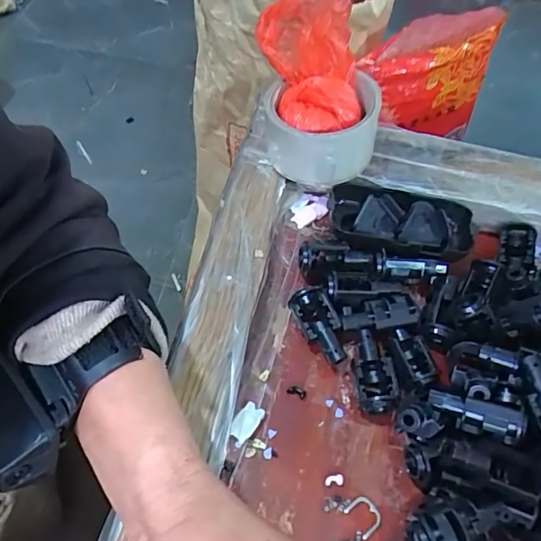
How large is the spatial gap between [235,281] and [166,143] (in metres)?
1.26

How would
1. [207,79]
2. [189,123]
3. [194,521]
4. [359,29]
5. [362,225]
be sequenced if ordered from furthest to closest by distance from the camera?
[189,123] → [207,79] → [359,29] → [362,225] → [194,521]

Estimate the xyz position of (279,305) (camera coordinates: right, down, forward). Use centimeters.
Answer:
(0.6, 2.5, 34.6)

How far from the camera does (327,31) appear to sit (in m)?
0.34

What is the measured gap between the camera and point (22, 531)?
0.997ft

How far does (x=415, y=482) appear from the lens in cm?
29.1

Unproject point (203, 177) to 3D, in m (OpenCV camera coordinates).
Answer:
(-0.142, -0.198, 1.020)

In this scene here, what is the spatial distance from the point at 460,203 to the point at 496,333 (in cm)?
11.0

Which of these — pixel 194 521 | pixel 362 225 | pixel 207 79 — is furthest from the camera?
pixel 207 79

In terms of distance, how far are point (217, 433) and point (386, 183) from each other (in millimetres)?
233

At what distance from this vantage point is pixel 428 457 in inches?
10.93

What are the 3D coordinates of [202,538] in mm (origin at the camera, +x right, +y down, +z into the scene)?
(-26, 103, 186)

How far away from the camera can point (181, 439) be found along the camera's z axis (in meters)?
0.22

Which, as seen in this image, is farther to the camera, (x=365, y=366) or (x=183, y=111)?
(x=183, y=111)

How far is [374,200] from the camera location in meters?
0.38

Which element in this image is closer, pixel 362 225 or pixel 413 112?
pixel 362 225

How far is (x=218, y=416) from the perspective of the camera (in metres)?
0.28

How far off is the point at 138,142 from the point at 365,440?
1.40 meters

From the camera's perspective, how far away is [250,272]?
340 mm

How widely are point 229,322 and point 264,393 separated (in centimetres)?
5.1

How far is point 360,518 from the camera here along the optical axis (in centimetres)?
27.9

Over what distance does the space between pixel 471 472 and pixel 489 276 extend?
148mm

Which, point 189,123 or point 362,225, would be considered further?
point 189,123
